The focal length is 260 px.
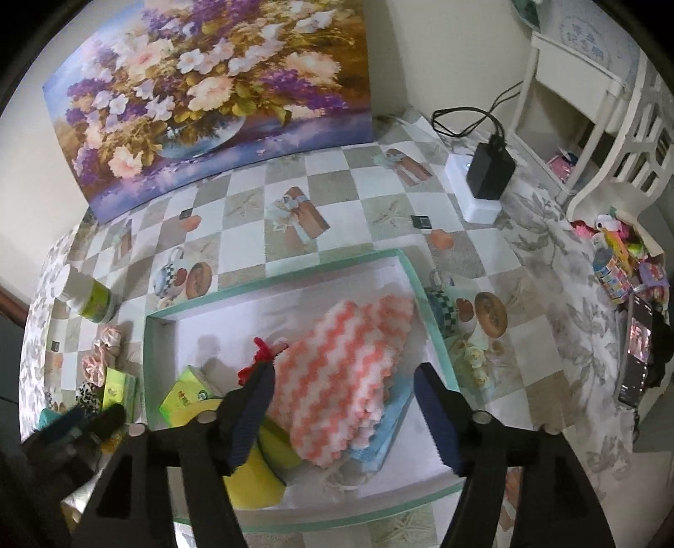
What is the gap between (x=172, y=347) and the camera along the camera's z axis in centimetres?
24.4

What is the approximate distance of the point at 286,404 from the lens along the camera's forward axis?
182 mm

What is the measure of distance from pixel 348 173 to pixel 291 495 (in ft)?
1.283

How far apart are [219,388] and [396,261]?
219 millimetres

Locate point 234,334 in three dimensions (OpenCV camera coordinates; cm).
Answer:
(-11.0, 3.8, 24.8)

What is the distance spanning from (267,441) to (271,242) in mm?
215

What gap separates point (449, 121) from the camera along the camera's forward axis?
40.4 cm

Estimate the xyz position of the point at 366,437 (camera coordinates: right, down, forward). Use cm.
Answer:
(1.9, 10.7, 17.8)

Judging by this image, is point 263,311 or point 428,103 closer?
point 263,311

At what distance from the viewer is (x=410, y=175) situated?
329 mm

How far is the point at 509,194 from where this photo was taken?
0.318 metres

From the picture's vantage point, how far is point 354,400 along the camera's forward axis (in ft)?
0.565

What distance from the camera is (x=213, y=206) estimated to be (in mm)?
332

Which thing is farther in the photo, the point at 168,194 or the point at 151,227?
the point at 168,194

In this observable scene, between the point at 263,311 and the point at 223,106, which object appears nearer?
the point at 263,311

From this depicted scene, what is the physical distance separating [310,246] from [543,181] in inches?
17.42

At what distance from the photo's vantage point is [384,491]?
17.8 centimetres

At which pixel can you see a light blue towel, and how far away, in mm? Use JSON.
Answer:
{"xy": [389, 425], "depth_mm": 188}
